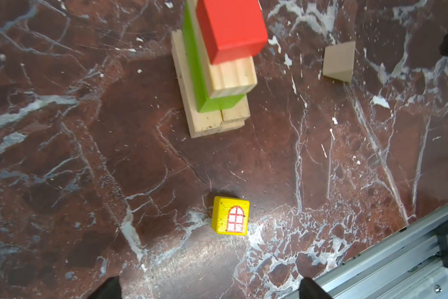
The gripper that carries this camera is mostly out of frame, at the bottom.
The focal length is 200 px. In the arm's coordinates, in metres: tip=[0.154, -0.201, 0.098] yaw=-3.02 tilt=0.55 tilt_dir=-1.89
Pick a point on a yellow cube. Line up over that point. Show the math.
Yellow cube: pixel (229, 208)
Where the gripper would land: (184, 238)
Gap right in the picture ≈ 0.038 m
Gap up in the picture ≈ 0.028 m
Picture right, in the arm's axes = (cos(yaw), sin(yaw)) = (cos(-3.02), sin(-3.02)) = (-0.993, -0.121)
Picture up, in the arm's axes = (-sin(yaw), cos(yaw)) = (0.121, -0.993)
Move = gap right × picture right + gap up × picture up = 0.038 × (-0.993, -0.121) + 0.028 × (0.121, -0.993) = (-0.034, -0.032) m
Target = tip + move = (0.154, -0.201) + (-0.034, -0.032) = (0.120, -0.233) m
Distance to move = √((-0.034)² + (-0.032)²) = 0.047 m
Lined up already (within 0.02 m)? 0.047 ≥ 0.02, so no
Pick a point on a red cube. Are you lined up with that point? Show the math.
Red cube: pixel (231, 22)
Where the gripper would land: (184, 238)
Gap right in the picture ≈ 0.012 m
Gap up in the picture ≈ 0.125 m
Picture right, in the arm's axes = (cos(yaw), sin(yaw)) = (cos(-3.02), sin(-3.02)) = (-0.993, -0.121)
Picture up, in the arm's axes = (-sin(yaw), cos(yaw)) = (0.121, -0.993)
Move = gap right × picture right + gap up × picture up = 0.012 × (-0.993, -0.121) + 0.125 × (0.121, -0.993) = (0.003, -0.126) m
Target = tip + move = (0.154, -0.201) + (0.003, -0.126) = (0.157, -0.327) m
Distance to move = √(0.003² + (-0.126)²) = 0.126 m
Lined up (within 0.02 m)? 0.126 ≥ 0.02, so no
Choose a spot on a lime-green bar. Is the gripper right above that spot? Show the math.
Lime-green bar: pixel (208, 105)
Where the gripper would land: (184, 238)
Gap right in the picture ≈ 0.011 m
Gap up in the picture ≈ 0.100 m
Picture right, in the arm's axes = (cos(yaw), sin(yaw)) = (cos(-3.02), sin(-3.02)) = (-0.993, -0.121)
Picture up, in the arm's axes = (-sin(yaw), cos(yaw)) = (0.121, -0.993)
Move = gap right × picture right + gap up × picture up = 0.011 × (-0.993, -0.121) + 0.100 × (0.121, -0.993) = (0.001, -0.101) m
Target = tip + move = (0.154, -0.201) + (0.001, -0.101) = (0.155, -0.302) m
Distance to move = √(0.001² + (-0.101)²) = 0.101 m
Lined up (within 0.02 m)? 0.101 ≥ 0.02, so no
